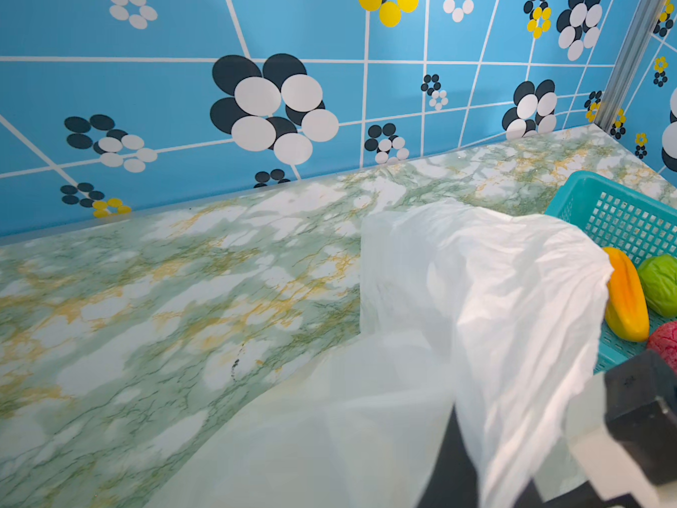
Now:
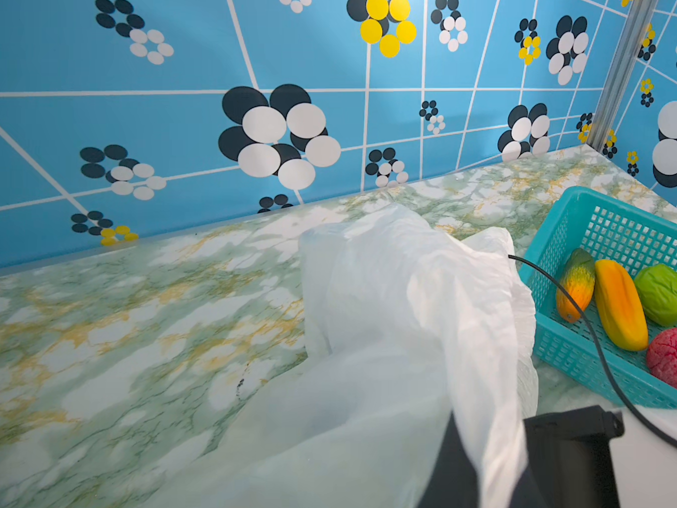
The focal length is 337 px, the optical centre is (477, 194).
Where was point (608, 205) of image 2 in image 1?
[615, 191]
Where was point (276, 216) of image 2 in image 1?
[272, 192]
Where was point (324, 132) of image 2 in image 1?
[321, 105]
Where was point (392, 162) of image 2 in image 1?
[392, 138]
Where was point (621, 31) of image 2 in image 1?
[638, 4]
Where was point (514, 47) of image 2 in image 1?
[522, 19]
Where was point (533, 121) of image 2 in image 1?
[539, 98]
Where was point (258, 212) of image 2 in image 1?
[254, 187]
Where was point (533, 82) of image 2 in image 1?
[541, 57]
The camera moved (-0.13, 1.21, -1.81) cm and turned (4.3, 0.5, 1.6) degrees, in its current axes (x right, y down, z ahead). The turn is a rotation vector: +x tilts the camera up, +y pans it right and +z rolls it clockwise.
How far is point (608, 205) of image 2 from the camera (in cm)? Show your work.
In image 1: (615, 191)
Lens distortion: small
Corrected for the turn = (615, 191) rotated by (-4.3, -0.5, -1.6) degrees = (612, 212)
Shift in y = 212 − 205 = 7 px, too small to triangulate
Depth by eye ≈ 51.2 cm
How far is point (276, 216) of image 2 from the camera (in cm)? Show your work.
In image 1: (272, 192)
Lens distortion: small
Corrected for the turn = (272, 192) rotated by (-4.3, -0.5, -1.6) degrees = (268, 223)
Shift in x = 268 − 276 = -8 px, too small to triangulate
Depth by eye ≈ 53.4 cm
